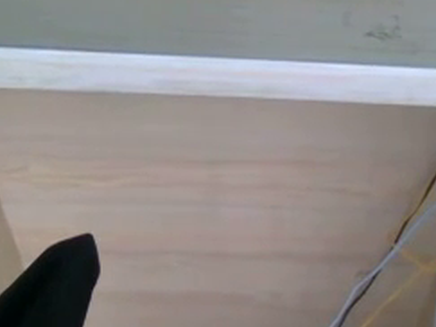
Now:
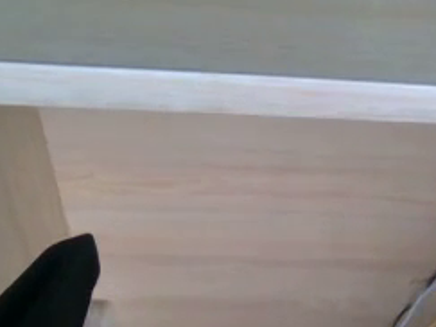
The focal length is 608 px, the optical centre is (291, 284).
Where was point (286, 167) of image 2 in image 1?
[218, 159]
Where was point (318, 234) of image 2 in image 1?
[257, 226]
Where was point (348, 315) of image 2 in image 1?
[296, 308]
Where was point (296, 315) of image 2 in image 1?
[244, 308]
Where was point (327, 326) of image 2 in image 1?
[276, 319]
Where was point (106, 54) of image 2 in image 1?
out of view
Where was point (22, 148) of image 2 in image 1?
out of view
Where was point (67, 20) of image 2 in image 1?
out of view
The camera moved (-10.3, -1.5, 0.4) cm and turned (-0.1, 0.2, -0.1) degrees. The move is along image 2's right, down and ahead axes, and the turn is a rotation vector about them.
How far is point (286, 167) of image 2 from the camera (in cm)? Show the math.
In image 1: (218, 159)
Lens distortion: small
With the camera's turn undone = (218, 159) rotated by (0.1, -0.2, 0.1) degrees = (216, 158)
Parallax in x = 216 − 286 = -70 px
Pixels from centre = 216 − 291 = -75 px
Depth = (focal length × move right − pixels from centre × move ahead) / parallax = (608 × (-10.3) − (-75) × 0.4) / (-70) = (-6262.4 − (-30)) / (-70) = -6232.4 / (-70) = 89.0 cm
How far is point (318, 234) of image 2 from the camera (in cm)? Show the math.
In image 1: (257, 226)
Lens distortion: small
With the camera's turn undone = (257, 226) rotated by (0.1, -0.2, 0.1) degrees = (255, 225)
Parallax in x = 255 − 318 = -63 px
Pixels from centre = 255 − 291 = -36 px
Depth = (focal length × move right − pixels from centre × move ahead) / parallax = (608 × (-10.3) − (-36) × 0.4) / (-63) = (-6262.4 − (-14.4)) / (-63) = -6248 / (-63) = 99.2 cm
